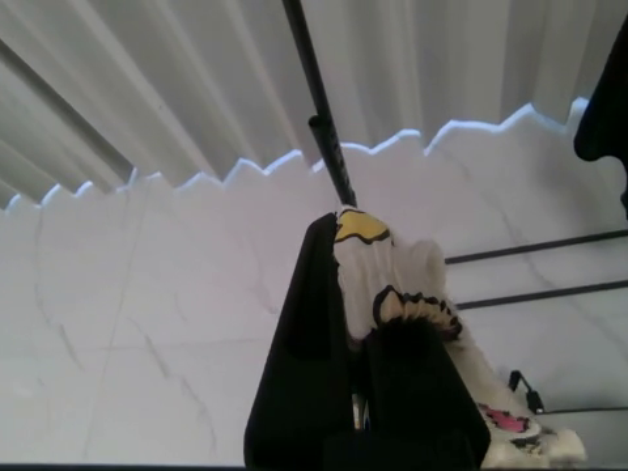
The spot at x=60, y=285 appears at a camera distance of 157.8 cm.
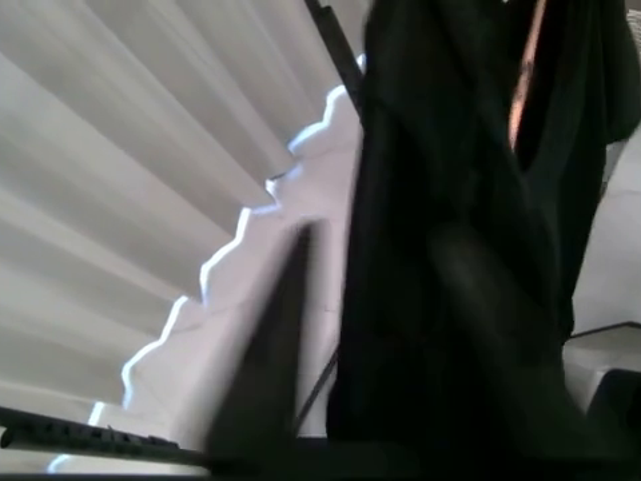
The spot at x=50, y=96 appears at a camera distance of 95.0 cm.
